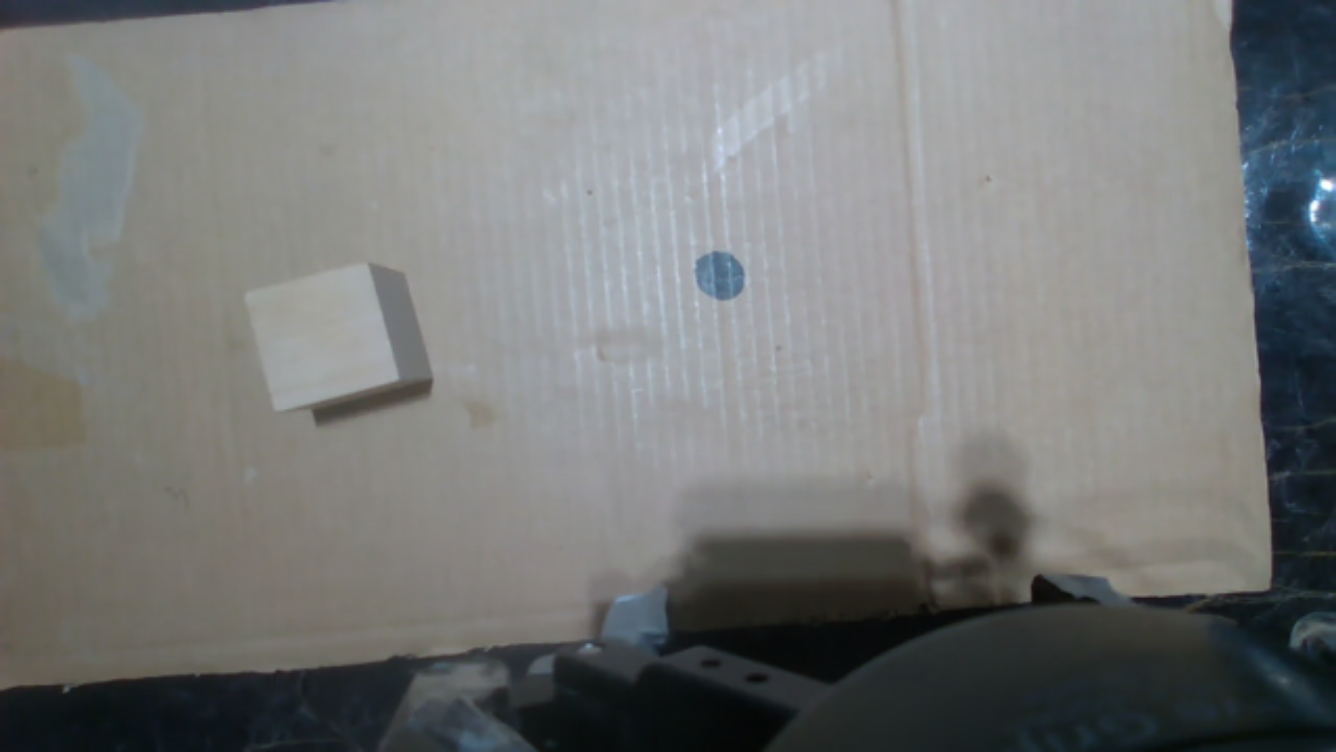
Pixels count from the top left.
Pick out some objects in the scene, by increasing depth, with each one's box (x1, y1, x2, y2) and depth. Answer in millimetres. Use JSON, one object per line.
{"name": "wooden block", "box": [246, 263, 432, 412], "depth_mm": 368}
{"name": "cardboard sheet", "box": [0, 0, 1269, 685], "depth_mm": 417}

